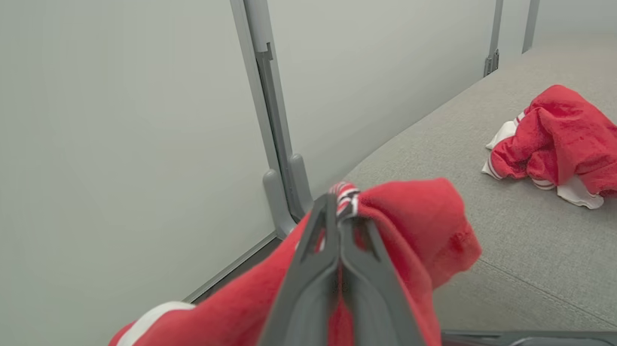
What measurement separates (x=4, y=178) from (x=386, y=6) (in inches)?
32.76

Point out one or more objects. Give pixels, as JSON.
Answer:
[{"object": "red garment", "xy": [429, 231]}]

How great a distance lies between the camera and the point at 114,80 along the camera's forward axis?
57.0cm

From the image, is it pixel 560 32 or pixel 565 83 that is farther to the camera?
pixel 560 32

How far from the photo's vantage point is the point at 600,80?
2.240ft

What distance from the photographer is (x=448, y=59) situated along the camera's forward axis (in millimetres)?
1199

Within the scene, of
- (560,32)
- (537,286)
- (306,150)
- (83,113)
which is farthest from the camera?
(560,32)

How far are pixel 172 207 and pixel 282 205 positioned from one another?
0.270 m

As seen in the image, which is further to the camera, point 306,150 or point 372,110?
point 372,110

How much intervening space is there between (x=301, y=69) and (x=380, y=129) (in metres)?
0.366

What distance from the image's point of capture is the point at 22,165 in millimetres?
523

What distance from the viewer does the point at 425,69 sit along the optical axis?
3.704 ft

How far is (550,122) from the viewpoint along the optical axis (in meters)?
0.416

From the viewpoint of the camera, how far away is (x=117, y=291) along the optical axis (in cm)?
67.1

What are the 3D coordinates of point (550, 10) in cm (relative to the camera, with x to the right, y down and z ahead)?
(84.4, -57.4, 119.8)

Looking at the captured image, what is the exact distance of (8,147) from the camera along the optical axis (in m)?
0.508

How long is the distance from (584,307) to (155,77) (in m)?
0.651

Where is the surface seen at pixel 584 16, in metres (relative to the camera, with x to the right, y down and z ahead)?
(0.914, -0.523, 1.121)
